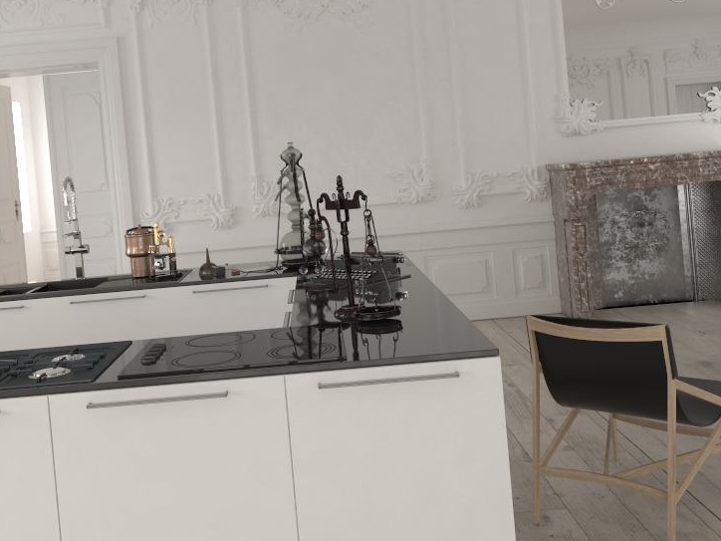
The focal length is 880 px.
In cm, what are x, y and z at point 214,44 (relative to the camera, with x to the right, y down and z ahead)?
(-120, -186, 707)

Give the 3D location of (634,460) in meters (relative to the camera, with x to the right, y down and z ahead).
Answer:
(1.20, 0.82, 4.05)

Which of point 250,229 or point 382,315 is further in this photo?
point 250,229

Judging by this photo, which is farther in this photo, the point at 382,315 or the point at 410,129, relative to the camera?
the point at 410,129

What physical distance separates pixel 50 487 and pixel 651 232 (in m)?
6.20

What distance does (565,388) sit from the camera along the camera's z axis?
3485mm

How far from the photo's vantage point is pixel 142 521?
240 cm

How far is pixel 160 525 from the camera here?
2410 millimetres

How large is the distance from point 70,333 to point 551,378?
7.70 feet

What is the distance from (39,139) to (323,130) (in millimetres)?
6576

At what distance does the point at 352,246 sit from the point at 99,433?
5.02 meters

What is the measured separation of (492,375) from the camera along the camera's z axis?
241cm

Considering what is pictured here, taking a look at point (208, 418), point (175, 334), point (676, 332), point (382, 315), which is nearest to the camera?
point (208, 418)

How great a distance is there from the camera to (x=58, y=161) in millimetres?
7677

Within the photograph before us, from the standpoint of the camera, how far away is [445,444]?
2.42 meters

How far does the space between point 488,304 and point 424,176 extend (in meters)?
1.18

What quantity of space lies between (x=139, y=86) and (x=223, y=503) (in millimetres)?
5311

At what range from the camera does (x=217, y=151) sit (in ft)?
23.5

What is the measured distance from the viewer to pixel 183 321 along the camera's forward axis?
14.4ft

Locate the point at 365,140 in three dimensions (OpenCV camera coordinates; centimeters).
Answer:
(5, -107, 724)

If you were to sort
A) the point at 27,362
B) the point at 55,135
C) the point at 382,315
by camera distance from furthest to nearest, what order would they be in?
1. the point at 55,135
2. the point at 382,315
3. the point at 27,362

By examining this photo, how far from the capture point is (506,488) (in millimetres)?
2447

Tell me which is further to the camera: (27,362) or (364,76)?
(364,76)
